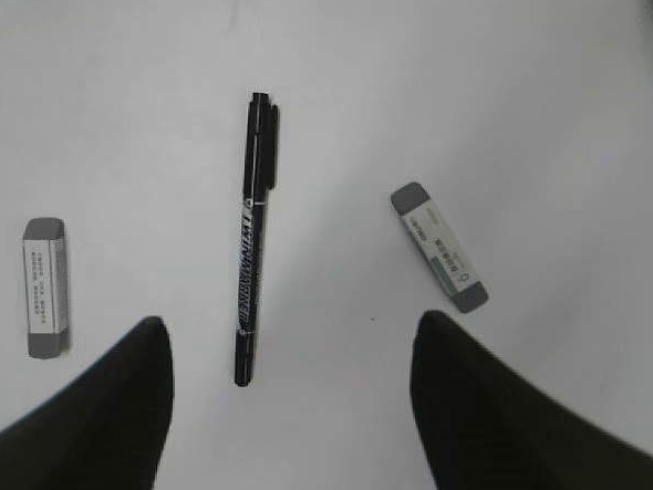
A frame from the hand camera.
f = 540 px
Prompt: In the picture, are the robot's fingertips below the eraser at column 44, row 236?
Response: Yes.

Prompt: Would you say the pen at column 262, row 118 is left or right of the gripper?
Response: Left.

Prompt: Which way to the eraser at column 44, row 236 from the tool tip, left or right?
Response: Left.

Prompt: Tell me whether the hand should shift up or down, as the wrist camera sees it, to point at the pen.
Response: Up.

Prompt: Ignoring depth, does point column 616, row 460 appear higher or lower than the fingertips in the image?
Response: Lower.

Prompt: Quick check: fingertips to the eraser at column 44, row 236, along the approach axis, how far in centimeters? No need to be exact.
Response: 13 cm.

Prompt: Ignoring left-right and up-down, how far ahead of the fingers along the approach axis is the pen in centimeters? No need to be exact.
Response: 14 cm.

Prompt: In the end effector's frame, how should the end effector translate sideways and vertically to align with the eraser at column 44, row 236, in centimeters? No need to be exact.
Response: 11 cm left / 3 cm down.

